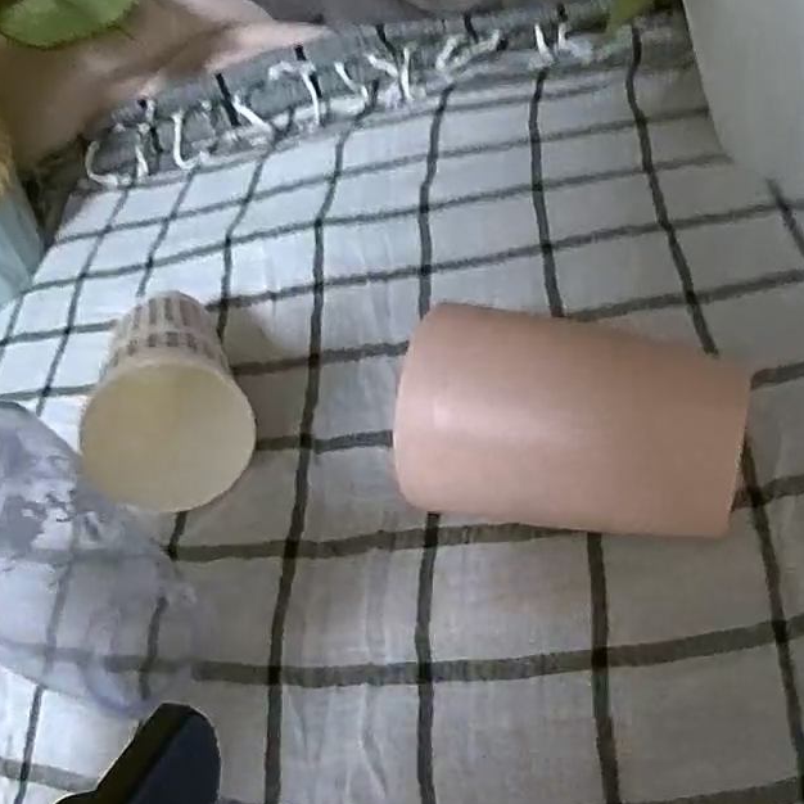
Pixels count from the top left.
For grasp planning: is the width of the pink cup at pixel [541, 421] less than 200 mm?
yes
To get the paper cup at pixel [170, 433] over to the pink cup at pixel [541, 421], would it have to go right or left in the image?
right
